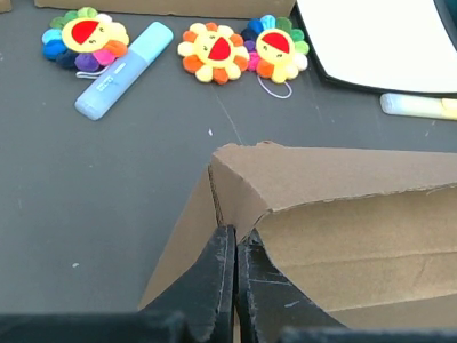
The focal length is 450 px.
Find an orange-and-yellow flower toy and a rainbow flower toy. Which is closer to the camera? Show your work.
Orange-and-yellow flower toy: at (214, 54), depth ≈ 41.2 cm
Rainbow flower toy: at (82, 40), depth ≈ 37.4 cm
Compare the depths: 37.4 < 41.2
Closer to the camera: rainbow flower toy
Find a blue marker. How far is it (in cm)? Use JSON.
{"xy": [115, 80], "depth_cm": 37.0}
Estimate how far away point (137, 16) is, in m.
0.428
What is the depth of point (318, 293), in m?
0.169
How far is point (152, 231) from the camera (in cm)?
33.7
